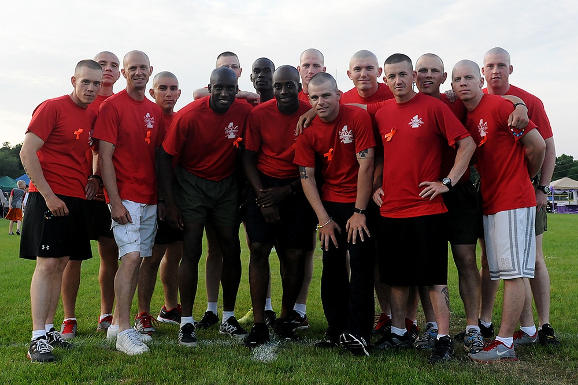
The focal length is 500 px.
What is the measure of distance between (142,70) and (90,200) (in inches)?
58.3

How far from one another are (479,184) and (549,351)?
5.49 feet

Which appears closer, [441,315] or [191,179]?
[441,315]

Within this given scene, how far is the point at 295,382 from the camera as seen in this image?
3723mm

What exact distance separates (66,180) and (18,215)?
16165 mm

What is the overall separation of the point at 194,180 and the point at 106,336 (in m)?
1.87

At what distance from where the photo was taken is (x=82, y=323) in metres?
5.88

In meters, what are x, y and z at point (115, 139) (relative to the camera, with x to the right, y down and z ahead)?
(-1.67, -0.51, 4.86)

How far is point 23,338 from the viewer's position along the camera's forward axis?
16.9ft

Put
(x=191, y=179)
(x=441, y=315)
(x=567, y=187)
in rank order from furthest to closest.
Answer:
(x=567, y=187) → (x=191, y=179) → (x=441, y=315)

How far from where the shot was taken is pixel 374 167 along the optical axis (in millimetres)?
4926

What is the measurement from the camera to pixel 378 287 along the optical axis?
18.4ft

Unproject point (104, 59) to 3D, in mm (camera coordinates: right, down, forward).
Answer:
(-2240, -1612, 6098)

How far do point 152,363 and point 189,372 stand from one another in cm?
39

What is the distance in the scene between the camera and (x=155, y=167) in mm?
5332

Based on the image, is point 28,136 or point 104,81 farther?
point 104,81

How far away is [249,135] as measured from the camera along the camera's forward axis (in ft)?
16.9

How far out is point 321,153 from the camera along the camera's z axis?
4871 millimetres

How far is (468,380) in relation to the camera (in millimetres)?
3738

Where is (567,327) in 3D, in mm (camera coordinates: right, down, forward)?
(3031, 1473, 5477)

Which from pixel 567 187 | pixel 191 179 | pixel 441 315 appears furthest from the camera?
pixel 567 187

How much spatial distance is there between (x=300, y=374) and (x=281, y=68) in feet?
9.23
